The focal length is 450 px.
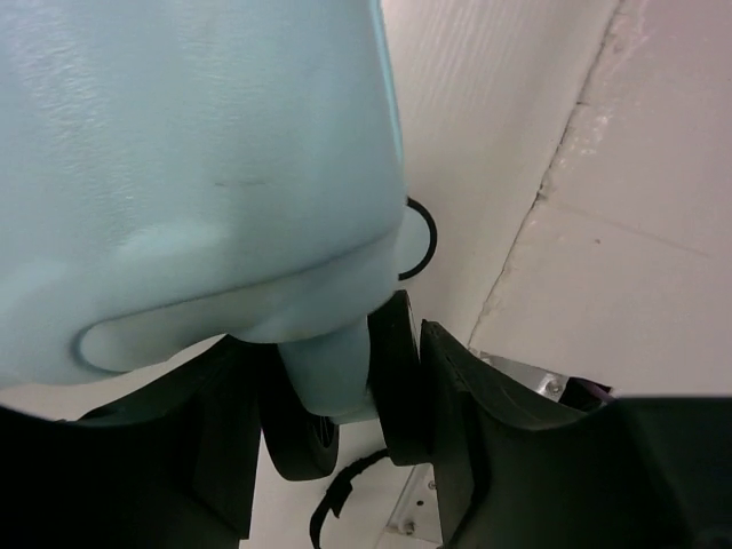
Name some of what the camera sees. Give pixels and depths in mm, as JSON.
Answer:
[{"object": "black wheel", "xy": [300, 435], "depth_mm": 123}, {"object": "pale blue wheel post", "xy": [326, 371], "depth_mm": 109}]

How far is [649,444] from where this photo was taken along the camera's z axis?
0.038m

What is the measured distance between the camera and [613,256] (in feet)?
1.089

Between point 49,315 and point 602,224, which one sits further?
point 602,224

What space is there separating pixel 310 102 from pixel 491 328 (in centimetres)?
31.1

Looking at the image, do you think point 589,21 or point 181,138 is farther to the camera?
point 589,21

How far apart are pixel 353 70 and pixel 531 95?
0.269m

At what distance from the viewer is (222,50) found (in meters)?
0.062

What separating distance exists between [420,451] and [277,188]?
0.089m

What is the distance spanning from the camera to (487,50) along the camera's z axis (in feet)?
0.943

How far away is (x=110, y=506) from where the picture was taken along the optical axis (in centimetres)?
5.9

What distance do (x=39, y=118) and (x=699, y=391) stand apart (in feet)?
1.508

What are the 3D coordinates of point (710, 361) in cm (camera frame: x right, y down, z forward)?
(27.7, 7.0, 36.0)

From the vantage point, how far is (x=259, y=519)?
420mm

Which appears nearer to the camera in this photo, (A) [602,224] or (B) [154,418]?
(B) [154,418]

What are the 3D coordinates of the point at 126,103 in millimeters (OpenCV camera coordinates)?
(-34, -24, 62)

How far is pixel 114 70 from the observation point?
0.199ft

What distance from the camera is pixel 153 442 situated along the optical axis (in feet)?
0.214
